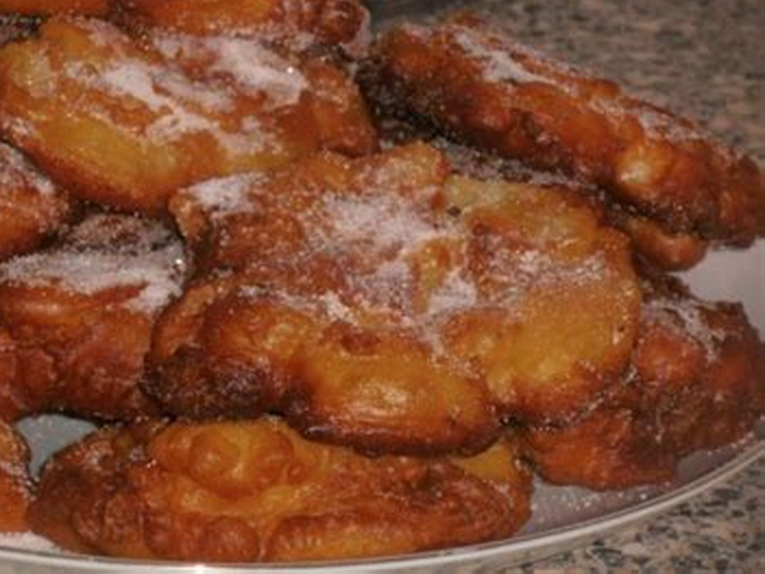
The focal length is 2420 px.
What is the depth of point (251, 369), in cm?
44.1
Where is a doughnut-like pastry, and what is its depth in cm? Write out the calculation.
Pixel: (266, 494)
Edge pixels: (40, 489), (528, 503)
Size in pixels = √((528 - 40)² + (503 - 489)²) = 488 px
Actual size ≈ 9.0 cm
Depth = focal length · actual size / size in pixels = 2420 · 9.0 / 488 = 44.6 cm
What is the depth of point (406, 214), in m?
0.465
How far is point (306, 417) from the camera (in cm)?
44.0
